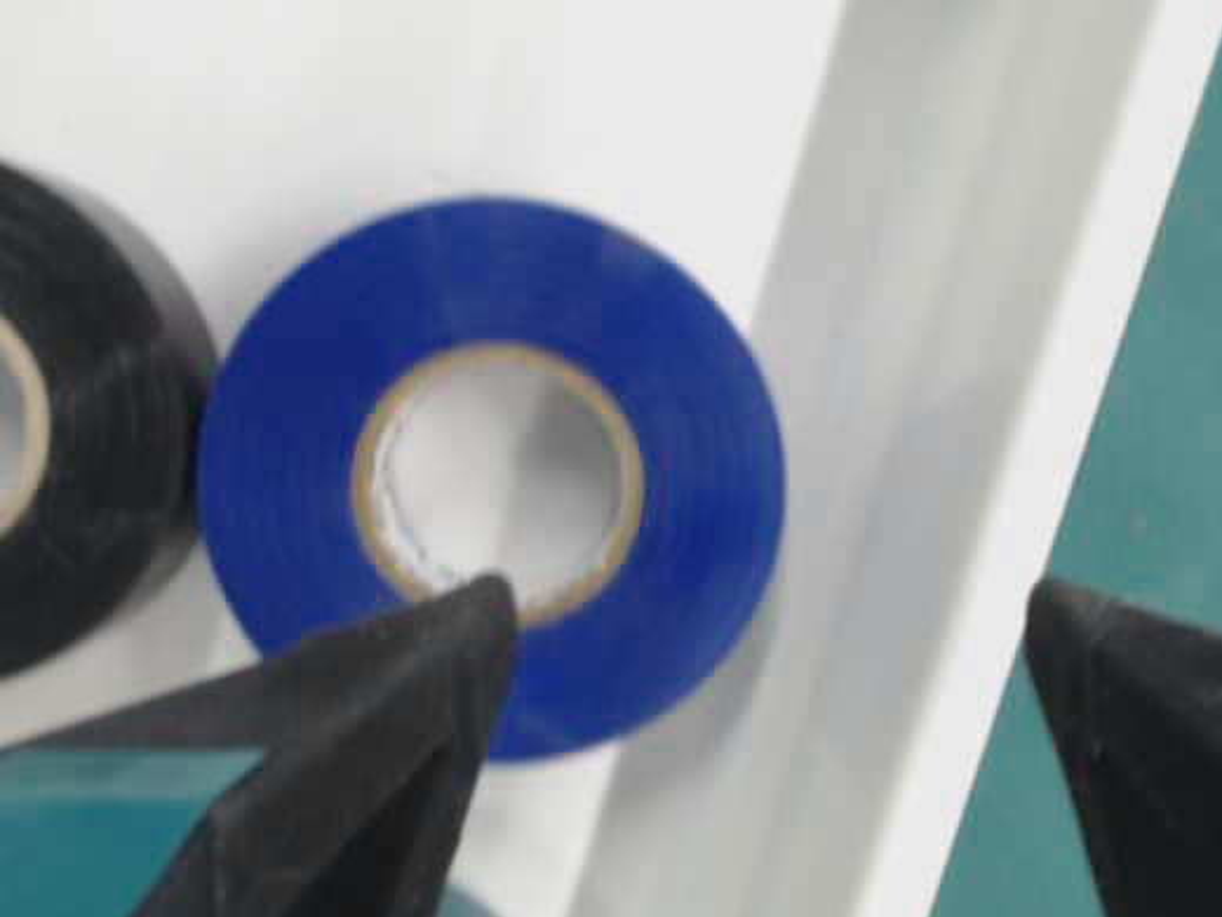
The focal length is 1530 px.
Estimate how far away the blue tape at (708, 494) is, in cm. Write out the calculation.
Real size ≈ 7.4 cm
Edge pixels: (236, 344), (761, 591)
Apparent size = √((761 − 236)² + (591 − 344)²) = 580 px
Distance = focal length × real size ÷ apparent size = 1530 × 7.4 ÷ 580 = 19.5 cm
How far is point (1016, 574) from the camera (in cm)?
18.6
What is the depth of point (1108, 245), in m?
0.185
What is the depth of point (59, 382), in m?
0.189
